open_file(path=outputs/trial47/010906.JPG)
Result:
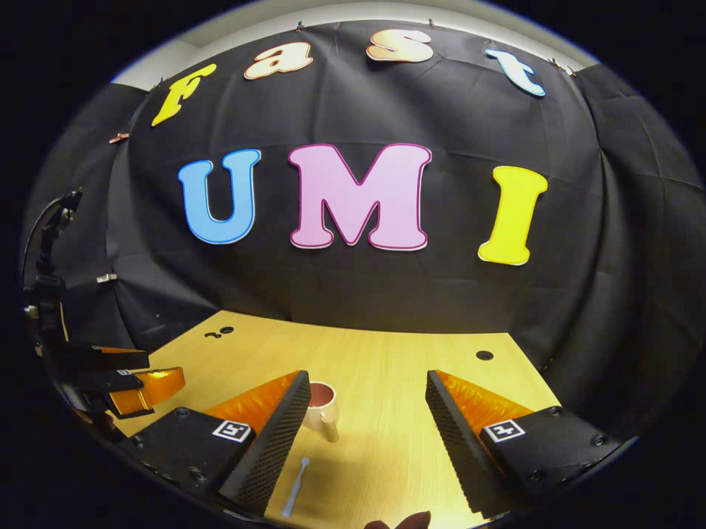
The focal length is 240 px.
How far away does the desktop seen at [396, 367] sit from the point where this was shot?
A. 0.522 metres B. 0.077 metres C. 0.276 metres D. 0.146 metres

A. 0.522 metres

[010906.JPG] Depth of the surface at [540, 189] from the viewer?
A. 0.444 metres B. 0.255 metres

A. 0.444 metres

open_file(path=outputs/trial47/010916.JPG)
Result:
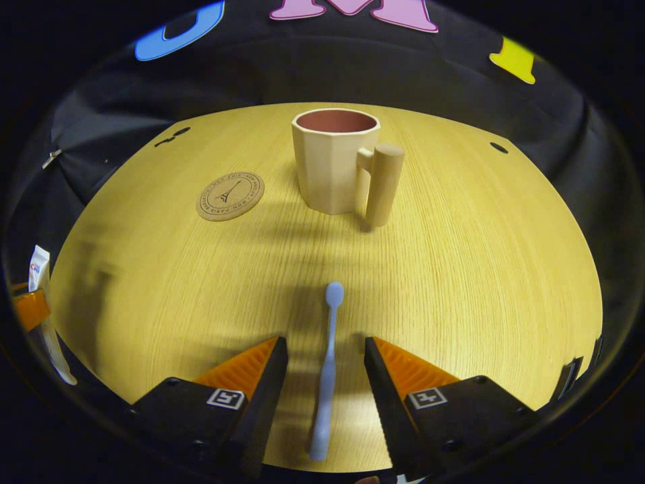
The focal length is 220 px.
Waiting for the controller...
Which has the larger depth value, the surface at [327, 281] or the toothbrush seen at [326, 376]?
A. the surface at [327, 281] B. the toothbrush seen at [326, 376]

A. the surface at [327, 281]

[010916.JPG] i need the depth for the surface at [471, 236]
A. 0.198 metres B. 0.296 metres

A. 0.198 metres

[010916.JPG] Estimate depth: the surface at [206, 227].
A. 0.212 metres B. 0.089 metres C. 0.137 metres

A. 0.212 metres

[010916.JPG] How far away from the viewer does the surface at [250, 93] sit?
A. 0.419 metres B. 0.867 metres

A. 0.419 metres

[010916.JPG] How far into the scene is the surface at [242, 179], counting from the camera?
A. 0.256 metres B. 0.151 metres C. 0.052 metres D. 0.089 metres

A. 0.256 metres

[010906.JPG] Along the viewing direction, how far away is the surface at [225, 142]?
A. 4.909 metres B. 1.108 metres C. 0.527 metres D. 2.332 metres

C. 0.527 metres

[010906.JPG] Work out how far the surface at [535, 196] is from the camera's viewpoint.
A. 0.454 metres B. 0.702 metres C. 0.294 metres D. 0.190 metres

A. 0.454 metres

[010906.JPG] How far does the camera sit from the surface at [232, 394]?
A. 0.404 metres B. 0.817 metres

A. 0.404 metres

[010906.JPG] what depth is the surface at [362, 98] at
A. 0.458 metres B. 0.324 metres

A. 0.458 metres

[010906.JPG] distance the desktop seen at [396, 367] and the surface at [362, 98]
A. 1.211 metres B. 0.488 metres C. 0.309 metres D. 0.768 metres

D. 0.768 metres

